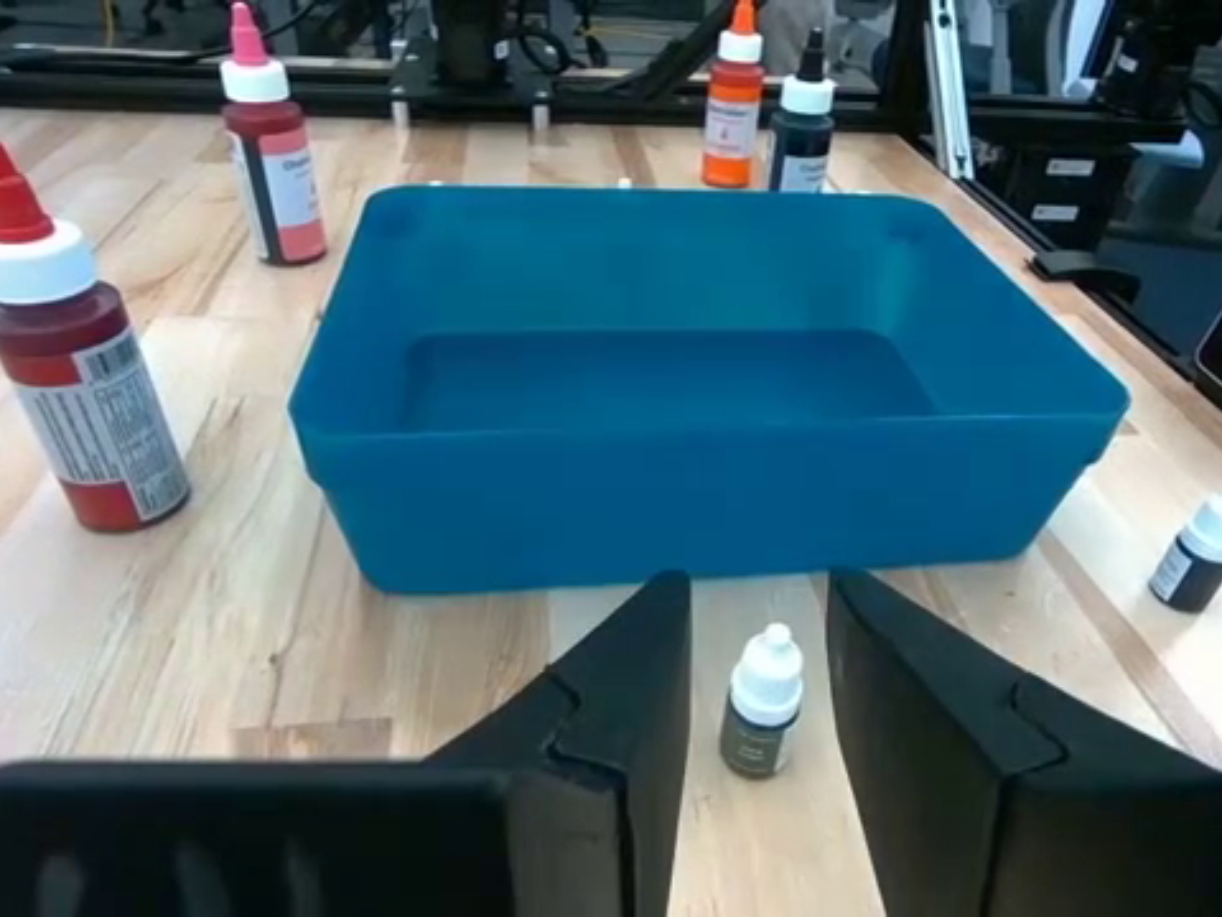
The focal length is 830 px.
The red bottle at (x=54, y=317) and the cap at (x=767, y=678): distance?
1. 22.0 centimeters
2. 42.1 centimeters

1.

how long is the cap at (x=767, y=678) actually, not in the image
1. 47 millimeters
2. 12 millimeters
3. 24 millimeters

3.

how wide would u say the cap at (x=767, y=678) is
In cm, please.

1.6 centimeters.

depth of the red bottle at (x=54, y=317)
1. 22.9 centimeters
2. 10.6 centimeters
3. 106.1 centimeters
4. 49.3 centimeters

1.

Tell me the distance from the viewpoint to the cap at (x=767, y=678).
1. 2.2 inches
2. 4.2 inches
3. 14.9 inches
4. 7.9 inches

4.

